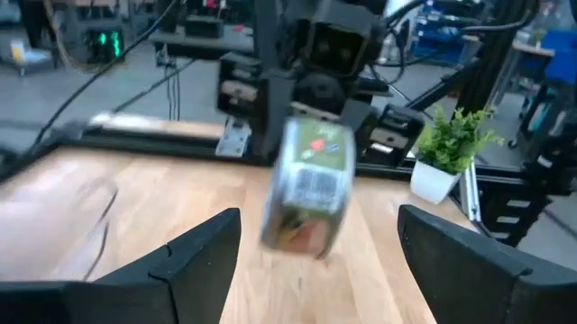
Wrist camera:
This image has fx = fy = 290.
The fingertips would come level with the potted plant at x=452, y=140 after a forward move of 0.35 m.
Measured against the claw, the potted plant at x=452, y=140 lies right.
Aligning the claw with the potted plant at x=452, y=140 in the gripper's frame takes 0.24 m to the right and 0.06 m down.
